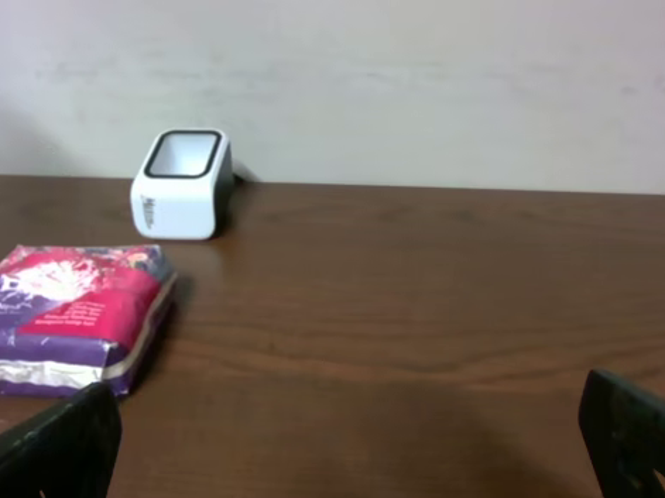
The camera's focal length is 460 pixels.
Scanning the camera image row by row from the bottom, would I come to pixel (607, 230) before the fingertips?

no

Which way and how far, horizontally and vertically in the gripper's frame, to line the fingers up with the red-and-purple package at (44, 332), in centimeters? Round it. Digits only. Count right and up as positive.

(-19, -9)

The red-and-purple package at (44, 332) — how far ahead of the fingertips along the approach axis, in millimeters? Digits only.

165

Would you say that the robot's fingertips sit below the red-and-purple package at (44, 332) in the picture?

yes

